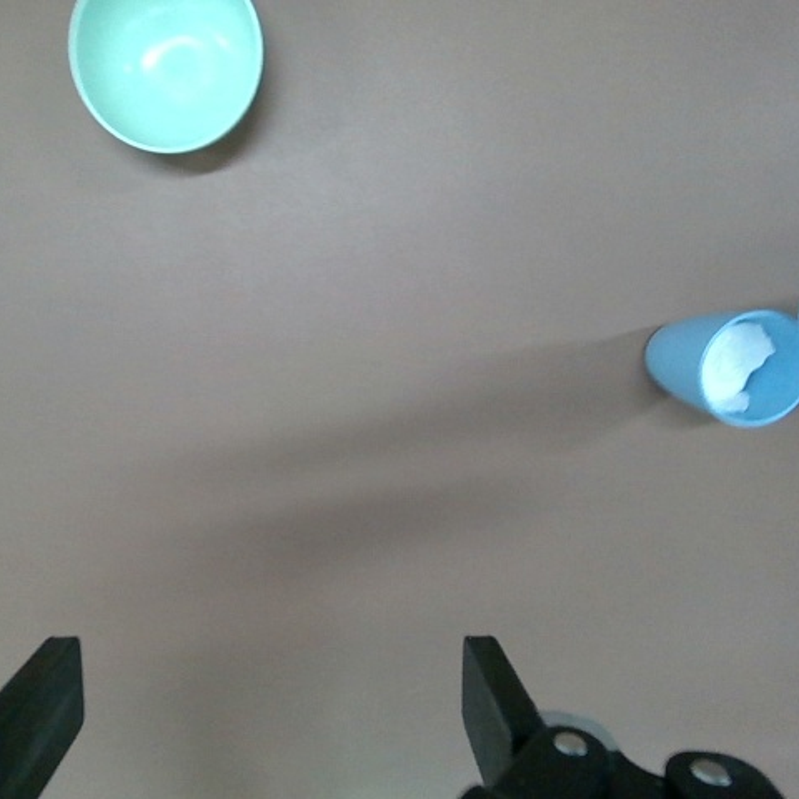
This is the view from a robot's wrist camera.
The gap between the jaw tips and the grey-blue cup located at [743, 368] is about 448 millimeters.
